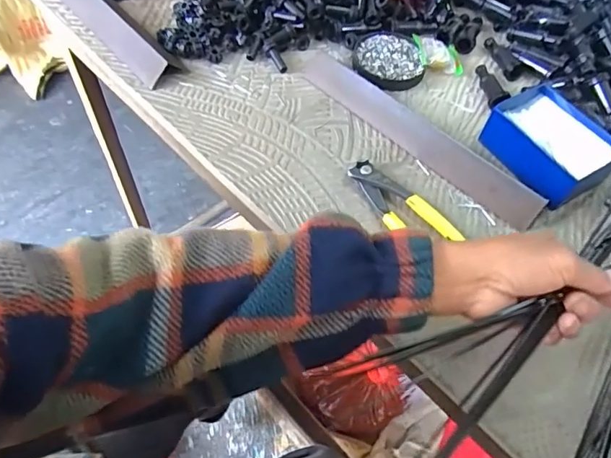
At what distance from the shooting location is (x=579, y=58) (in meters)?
0.56

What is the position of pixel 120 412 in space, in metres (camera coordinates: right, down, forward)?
(-0.111, 0.110, 0.297)

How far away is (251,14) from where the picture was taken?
1.914ft

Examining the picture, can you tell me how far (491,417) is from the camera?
1.209 feet

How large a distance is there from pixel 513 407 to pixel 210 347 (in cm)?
23.3

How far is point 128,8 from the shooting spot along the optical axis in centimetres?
61.5

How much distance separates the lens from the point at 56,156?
1.56 m

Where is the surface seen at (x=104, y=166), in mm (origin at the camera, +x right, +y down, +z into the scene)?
(-615, -190, 1509)

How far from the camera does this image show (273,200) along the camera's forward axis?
1.507ft

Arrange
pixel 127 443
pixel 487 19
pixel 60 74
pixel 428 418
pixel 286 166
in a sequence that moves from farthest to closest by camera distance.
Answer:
1. pixel 60 74
2. pixel 428 418
3. pixel 487 19
4. pixel 127 443
5. pixel 286 166

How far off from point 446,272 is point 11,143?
5.558ft

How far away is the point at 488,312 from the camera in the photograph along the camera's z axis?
326 mm

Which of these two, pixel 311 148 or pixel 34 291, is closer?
pixel 34 291

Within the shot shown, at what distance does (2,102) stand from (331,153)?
1.70 metres

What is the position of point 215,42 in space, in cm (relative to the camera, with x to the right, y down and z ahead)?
(-10.3, -21.3, 56.4)

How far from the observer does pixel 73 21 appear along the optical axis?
0.59m

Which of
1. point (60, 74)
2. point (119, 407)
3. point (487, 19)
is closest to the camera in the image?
point (119, 407)

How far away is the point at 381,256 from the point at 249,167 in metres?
0.21

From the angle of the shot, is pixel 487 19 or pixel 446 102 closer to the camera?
pixel 446 102

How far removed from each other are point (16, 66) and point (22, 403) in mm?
1950

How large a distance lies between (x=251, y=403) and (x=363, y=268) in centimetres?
91.4

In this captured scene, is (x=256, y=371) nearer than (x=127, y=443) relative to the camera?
Yes

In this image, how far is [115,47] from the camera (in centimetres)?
56.2
